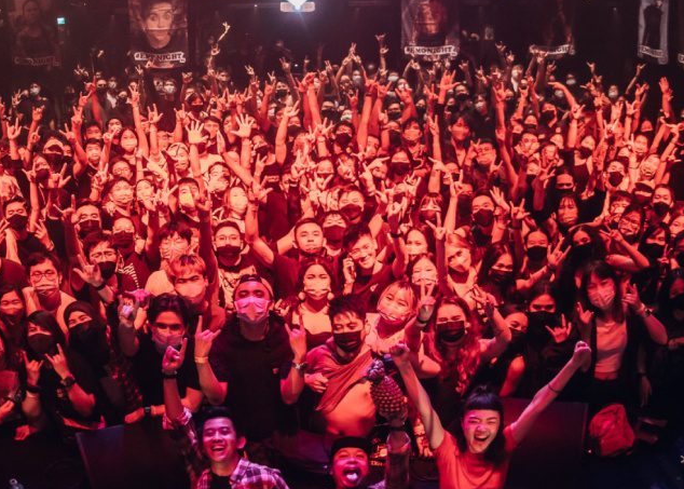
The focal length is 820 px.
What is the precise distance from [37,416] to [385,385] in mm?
1988

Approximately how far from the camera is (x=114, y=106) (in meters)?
9.49

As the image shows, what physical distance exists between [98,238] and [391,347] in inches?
79.6

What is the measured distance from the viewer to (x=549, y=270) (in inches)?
199

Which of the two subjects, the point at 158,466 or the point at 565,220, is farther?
the point at 565,220

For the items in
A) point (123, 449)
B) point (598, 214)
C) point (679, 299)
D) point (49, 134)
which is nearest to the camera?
point (123, 449)

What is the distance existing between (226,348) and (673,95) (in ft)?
25.6

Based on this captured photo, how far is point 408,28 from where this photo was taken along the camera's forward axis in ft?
36.4

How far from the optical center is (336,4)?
496 inches

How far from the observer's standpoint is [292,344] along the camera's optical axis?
161 inches

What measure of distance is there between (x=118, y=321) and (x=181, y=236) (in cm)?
82

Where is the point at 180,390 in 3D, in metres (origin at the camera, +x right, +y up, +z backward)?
(-0.86, -0.78, -4.35)

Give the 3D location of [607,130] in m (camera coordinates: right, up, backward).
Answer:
(2.35, 1.02, -7.37)

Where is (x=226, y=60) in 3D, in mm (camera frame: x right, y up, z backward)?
(-1748, 2766, -12159)

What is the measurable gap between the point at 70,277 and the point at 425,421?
248 centimetres

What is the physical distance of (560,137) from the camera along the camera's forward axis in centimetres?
716

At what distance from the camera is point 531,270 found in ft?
17.7

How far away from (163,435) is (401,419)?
119 centimetres

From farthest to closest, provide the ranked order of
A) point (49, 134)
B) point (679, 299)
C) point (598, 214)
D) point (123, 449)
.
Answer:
point (49, 134), point (598, 214), point (679, 299), point (123, 449)

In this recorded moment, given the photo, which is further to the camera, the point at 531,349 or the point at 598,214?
the point at 598,214

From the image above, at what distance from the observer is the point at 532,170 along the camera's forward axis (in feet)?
20.3

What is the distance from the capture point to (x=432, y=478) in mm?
4601

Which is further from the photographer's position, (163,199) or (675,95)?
(675,95)
